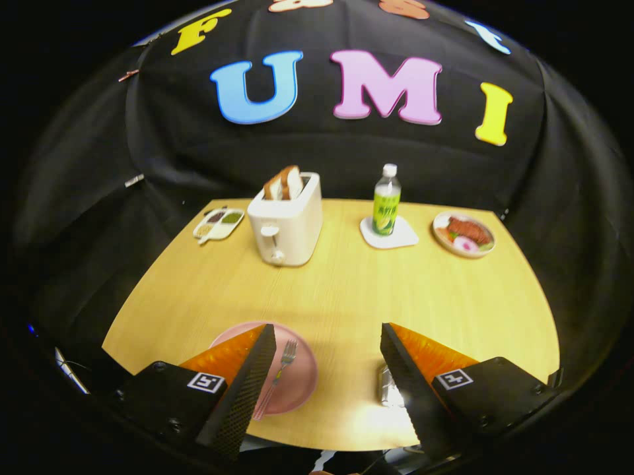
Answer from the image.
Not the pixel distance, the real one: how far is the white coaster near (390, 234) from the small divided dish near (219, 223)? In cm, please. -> 55.6 cm
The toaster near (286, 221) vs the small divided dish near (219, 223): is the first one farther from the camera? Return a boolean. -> False
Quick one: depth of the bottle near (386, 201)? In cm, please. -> 48.0 cm
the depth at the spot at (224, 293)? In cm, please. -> 43.8 cm
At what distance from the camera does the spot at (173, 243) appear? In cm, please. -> 63.2 cm
